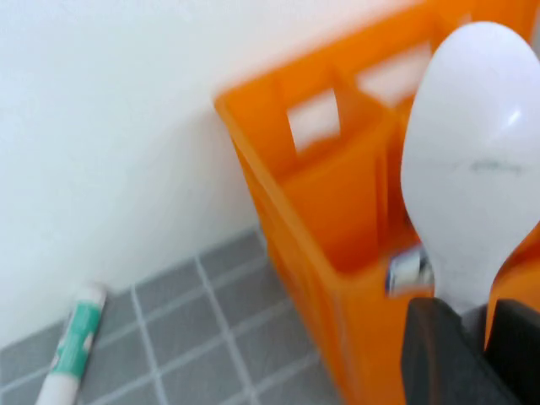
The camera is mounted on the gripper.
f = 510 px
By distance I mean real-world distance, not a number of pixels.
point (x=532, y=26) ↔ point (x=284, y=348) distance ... 273 millimetres
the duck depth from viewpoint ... Not visible
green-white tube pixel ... (x=75, y=347)
